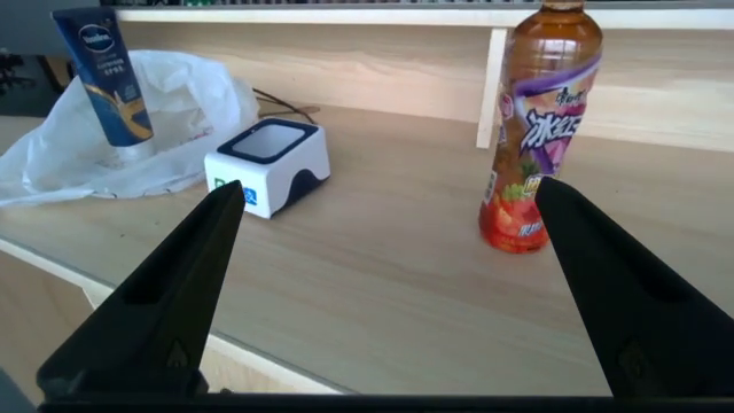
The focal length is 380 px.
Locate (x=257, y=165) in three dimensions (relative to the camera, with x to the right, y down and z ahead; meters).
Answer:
(-0.107, -0.040, 0.373)

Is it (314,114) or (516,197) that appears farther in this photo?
(314,114)

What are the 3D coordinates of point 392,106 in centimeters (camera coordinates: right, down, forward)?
(4.8, -17.7, 66.6)

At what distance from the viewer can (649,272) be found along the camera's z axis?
0.082 m

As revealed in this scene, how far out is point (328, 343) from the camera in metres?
0.268

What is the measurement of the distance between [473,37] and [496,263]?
14.61 inches

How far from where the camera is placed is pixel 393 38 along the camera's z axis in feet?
1.984

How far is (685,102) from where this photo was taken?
468 millimetres

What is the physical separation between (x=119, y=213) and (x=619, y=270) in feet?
1.552

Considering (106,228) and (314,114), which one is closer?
(106,228)

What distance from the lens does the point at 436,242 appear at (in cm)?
35.4

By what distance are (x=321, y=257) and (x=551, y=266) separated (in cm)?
20.0

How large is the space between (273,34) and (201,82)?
0.194 meters

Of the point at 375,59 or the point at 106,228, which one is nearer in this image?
the point at 106,228

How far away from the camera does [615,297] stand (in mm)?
86

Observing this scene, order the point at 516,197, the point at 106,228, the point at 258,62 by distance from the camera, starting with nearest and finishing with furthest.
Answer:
the point at 516,197 → the point at 106,228 → the point at 258,62

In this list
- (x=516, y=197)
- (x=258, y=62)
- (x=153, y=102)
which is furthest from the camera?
(x=258, y=62)

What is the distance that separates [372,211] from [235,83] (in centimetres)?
32.5

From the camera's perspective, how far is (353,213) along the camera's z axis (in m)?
0.401

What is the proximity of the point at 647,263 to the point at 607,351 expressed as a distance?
0.023 metres

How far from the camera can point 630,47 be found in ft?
1.514

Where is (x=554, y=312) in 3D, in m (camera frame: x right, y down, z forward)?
(0.141, 0.080, 0.281)

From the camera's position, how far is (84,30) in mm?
454
